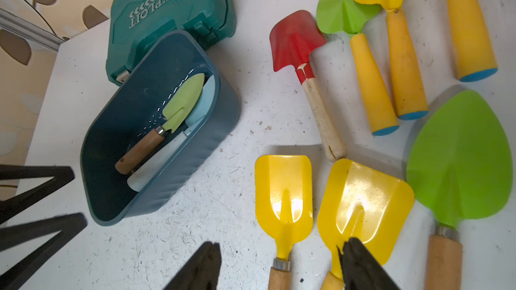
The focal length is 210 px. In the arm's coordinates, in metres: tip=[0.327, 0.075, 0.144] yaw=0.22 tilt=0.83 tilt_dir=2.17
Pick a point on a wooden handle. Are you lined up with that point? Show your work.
Wooden handle: at (444, 261)
Going straight down, the gripper lands at: (324, 226)
Offset right in the image: about 0.092 m
Offset up in the image: about -0.020 m
Image right, in the arm's axes = (cos(yaw), sin(yaw)) = (cos(0.22), sin(0.22)) = (0.976, 0.218)
Image up, in the arm's axes = (-sin(yaw), cos(yaw)) = (-0.218, 0.976)
Move = offset right * image right + offset up * image up = 0.092 * (0.976, 0.218) + (-0.020) * (-0.218, 0.976) = (0.094, 0.001) m
Target = tip + move = (0.327, 0.075) + (0.094, 0.001) = (0.421, 0.076) m
Distance to move = sqrt(0.094^2 + 0.001^2) = 0.094 m
Lined up (within 0.02 m)? 0.094 >= 0.02, so no
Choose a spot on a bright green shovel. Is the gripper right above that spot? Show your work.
Bright green shovel: at (460, 161)
Going straight down, the gripper lands at: (324, 226)
Offset right in the image: about 0.120 m
Offset up in the image: about 0.054 m
Image right, in the arm's axes = (cos(yaw), sin(yaw)) = (cos(0.22), sin(0.22)) = (0.976, 0.218)
Image up, in the arm's axes = (-sin(yaw), cos(yaw)) = (-0.218, 0.976)
Move = offset right * image right + offset up * image up = 0.120 * (0.976, 0.218) + 0.054 * (-0.218, 0.976) = (0.105, 0.079) m
Target = tip + move = (0.327, 0.075) + (0.105, 0.079) = (0.432, 0.154) m
Distance to move = sqrt(0.105^2 + 0.079^2) = 0.131 m
Lined up (within 0.02 m)? 0.131 >= 0.02, so no
